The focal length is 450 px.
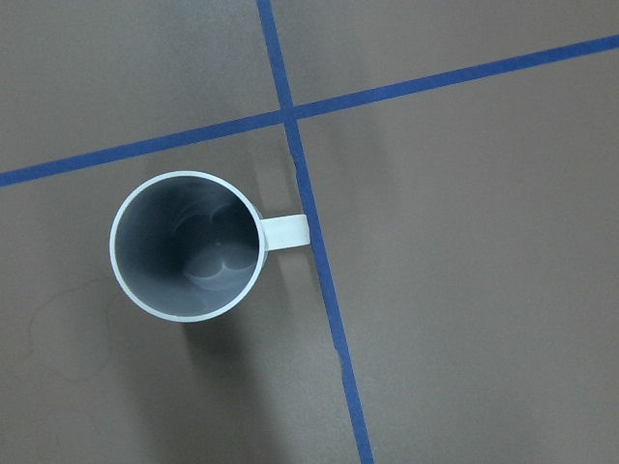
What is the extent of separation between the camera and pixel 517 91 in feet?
1.121

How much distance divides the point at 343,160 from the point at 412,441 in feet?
0.729

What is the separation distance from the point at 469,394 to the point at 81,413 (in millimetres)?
297

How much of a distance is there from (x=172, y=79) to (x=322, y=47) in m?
0.116

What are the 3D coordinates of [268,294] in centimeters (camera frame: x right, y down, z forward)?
(-3.2, 4.9, 34.1)

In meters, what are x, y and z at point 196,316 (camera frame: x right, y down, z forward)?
(-0.062, 0.047, 0.244)

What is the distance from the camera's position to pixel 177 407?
0.341 metres

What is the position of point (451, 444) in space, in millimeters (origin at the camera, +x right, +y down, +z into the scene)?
(109, 165, 345)

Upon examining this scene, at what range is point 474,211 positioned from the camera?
34.3 cm

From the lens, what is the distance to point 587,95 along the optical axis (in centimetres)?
34.3

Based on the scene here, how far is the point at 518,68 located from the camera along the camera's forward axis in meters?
0.341

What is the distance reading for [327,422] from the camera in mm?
343

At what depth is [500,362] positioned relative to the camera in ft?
1.131

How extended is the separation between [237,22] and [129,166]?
136 mm

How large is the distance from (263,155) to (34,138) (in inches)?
6.80

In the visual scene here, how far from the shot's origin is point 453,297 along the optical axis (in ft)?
1.127

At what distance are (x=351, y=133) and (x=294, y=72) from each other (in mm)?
64

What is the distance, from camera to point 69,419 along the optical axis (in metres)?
0.340
